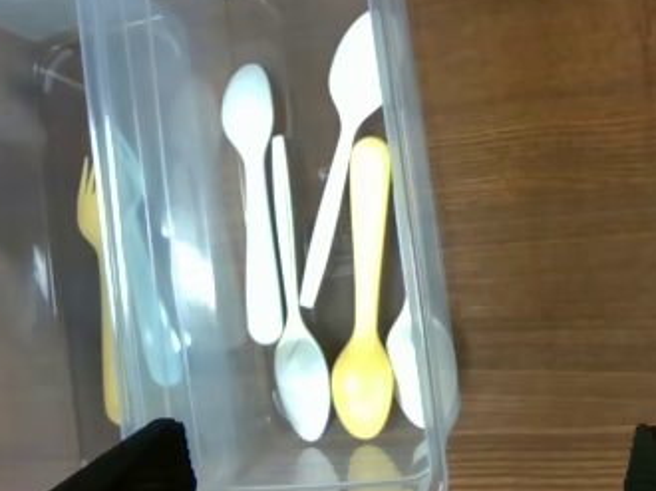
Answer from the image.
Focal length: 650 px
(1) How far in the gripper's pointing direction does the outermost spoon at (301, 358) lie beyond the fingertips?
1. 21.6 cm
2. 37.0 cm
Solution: 1
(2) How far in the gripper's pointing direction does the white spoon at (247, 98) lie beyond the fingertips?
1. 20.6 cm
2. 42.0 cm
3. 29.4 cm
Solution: 3
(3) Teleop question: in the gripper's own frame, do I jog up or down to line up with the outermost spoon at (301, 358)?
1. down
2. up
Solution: 1
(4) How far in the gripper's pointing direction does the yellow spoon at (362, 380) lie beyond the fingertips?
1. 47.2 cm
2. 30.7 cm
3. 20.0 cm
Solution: 3
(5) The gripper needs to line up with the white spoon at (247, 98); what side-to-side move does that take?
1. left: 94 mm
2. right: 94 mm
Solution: 1
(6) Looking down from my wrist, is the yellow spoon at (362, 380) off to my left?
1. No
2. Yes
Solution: 2
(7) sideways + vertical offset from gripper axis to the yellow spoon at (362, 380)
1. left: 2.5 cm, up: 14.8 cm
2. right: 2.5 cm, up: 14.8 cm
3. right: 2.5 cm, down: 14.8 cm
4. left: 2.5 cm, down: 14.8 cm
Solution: 4
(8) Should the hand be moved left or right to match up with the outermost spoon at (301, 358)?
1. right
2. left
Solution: 2
